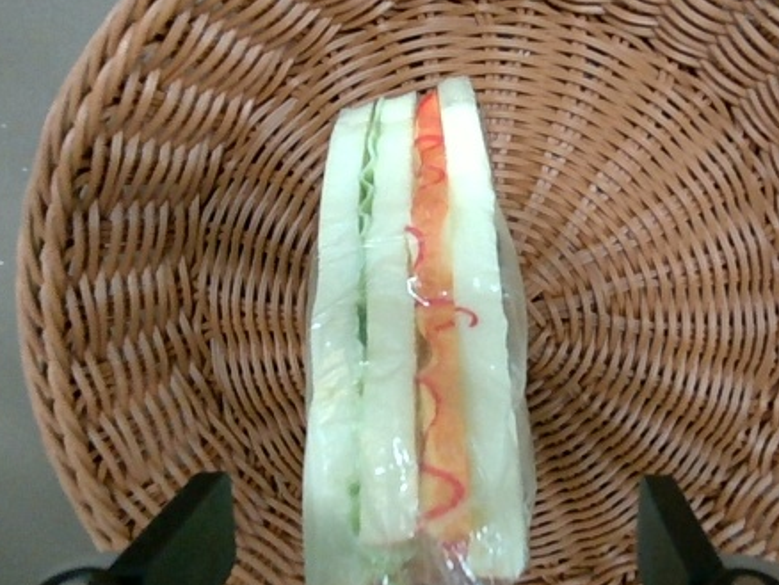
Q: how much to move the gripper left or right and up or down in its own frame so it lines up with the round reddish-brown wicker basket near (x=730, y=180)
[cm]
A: Right: 9.5 cm, up: 6.8 cm.
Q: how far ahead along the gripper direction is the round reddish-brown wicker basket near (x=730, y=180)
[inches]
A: About 3.5 in.
